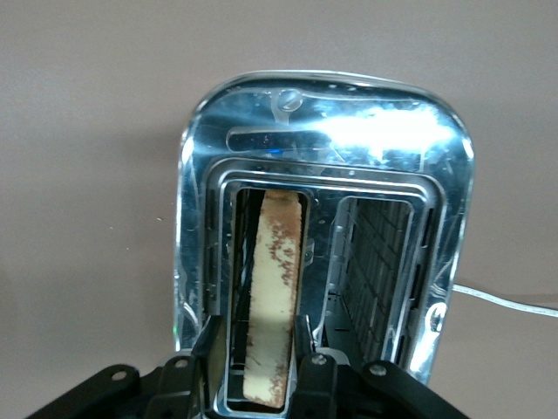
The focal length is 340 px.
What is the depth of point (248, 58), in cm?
31.5
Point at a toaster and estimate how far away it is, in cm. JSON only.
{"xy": [372, 153], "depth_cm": 15.9}
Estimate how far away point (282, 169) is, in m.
0.162
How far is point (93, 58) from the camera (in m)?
0.316
